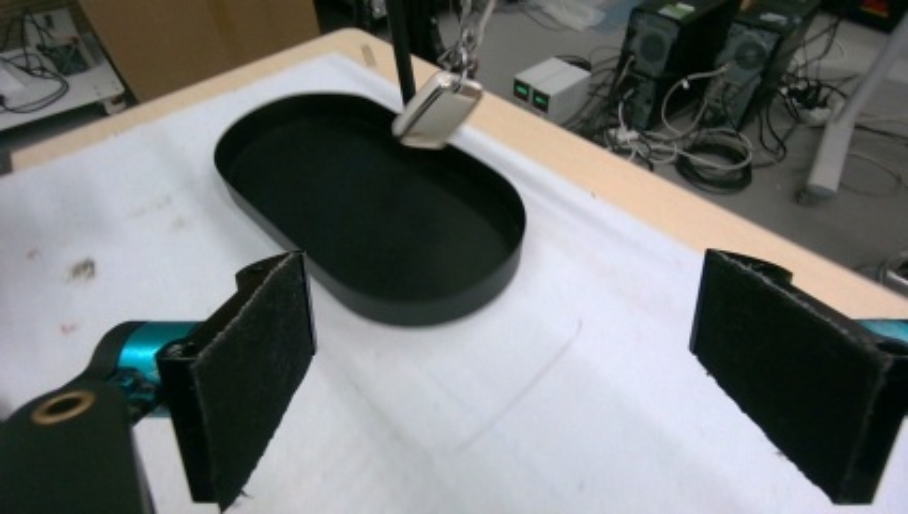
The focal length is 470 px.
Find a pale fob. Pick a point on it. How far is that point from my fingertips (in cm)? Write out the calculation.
Where the fingertips would meet: pixel (490, 283), depth: about 11.2 cm
Pale fob: pixel (440, 108), depth: about 27.2 cm
Ahead = object depth - fingertip depth = 27.2 - 11.2 = 16.0 cm
Right of the fingertips: about -1.7 cm
Down from the fingertips: about -9.3 cm
Straight-line distance = sqrt(ahead^2 + right^2 + down^2) = sqrt(16.0^2 + (-1.7)^2 + (-9.3)^2) = 18.6 cm
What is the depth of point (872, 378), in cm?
6.0
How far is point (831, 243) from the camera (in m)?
1.170
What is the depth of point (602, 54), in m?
1.932
